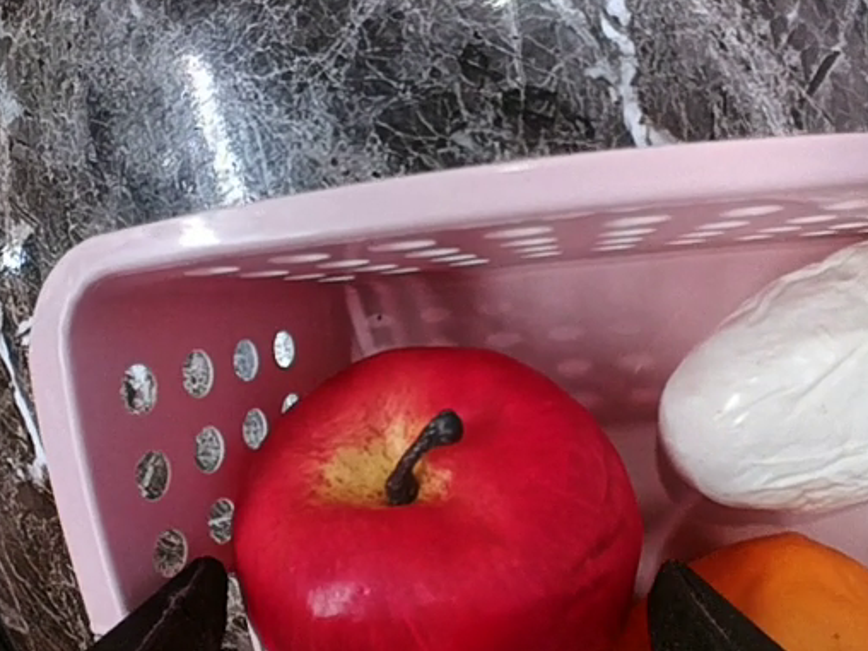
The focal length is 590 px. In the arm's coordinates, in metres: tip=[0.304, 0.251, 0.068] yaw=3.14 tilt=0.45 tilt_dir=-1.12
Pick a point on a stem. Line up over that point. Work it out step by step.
Stem: pixel (443, 431)
Where the gripper would land: (438, 597)
Offset right in the image: about 0.001 m
Offset up in the image: about 0.032 m
Image right, in the arm's axes = (cos(yaw), sin(yaw)) = (cos(3.14), sin(3.14)) = (-1.000, 0.002)
Image up, in the arm's axes = (-sin(yaw), cos(yaw)) = (-0.002, -1.000)
Move = offset right * image right + offset up * image up = 0.001 * (-1.000, 0.002) + 0.032 * (-0.002, -1.000) = (-0.001, -0.032) m
Goal = tip + move = (0.304, 0.251) + (-0.001, -0.032) = (0.303, 0.219) m
Length of the move = sqrt((-0.001)^2 + (-0.032)^2) = 0.032 m
Already lined up (within 0.02 m)? 0.032 >= 0.02, so no
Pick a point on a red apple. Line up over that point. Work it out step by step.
Red apple: pixel (458, 573)
Where the gripper would land: (438, 597)
Offset right in the image: about 0.006 m
Offset up in the image: about 0.014 m
Image right, in the arm's axes = (cos(yaw), sin(yaw)) = (cos(3.14), sin(3.14)) = (-1.000, 0.002)
Image up, in the arm's axes = (-sin(yaw), cos(yaw)) = (-0.002, -1.000)
Move = offset right * image right + offset up * image up = 0.006 * (-1.000, 0.002) + 0.014 * (-0.002, -1.000) = (-0.006, -0.014) m
Goal = tip + move = (0.304, 0.251) + (-0.006, -0.014) = (0.298, 0.237) m
Length of the move = sqrt((-0.006)^2 + (-0.014)^2) = 0.015 m
Already lined up (within 0.02 m)? 0.015 < 0.02, so yes
